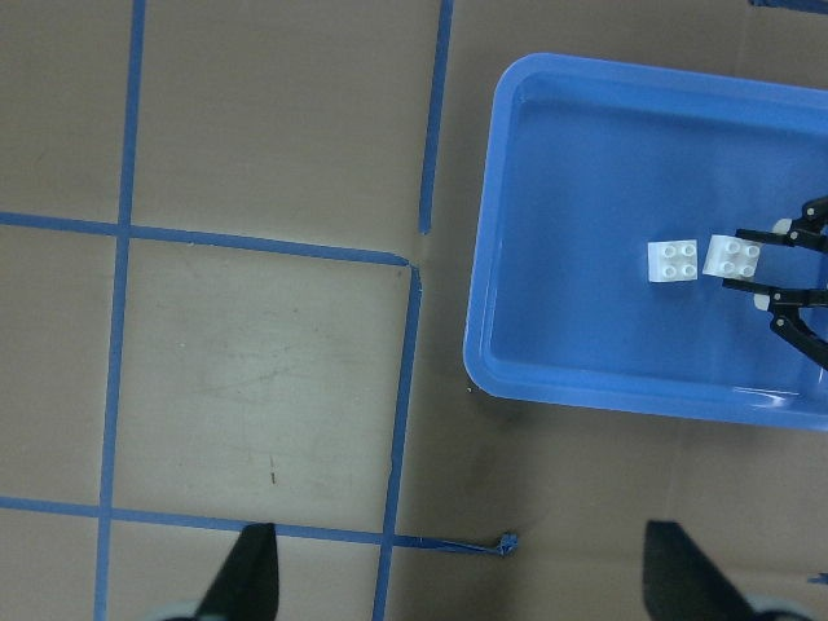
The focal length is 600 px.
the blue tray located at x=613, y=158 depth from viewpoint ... 49.1 cm
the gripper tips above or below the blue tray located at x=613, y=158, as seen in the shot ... below
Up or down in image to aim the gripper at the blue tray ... up
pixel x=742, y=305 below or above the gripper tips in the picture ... above
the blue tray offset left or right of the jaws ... right by 14.8 cm
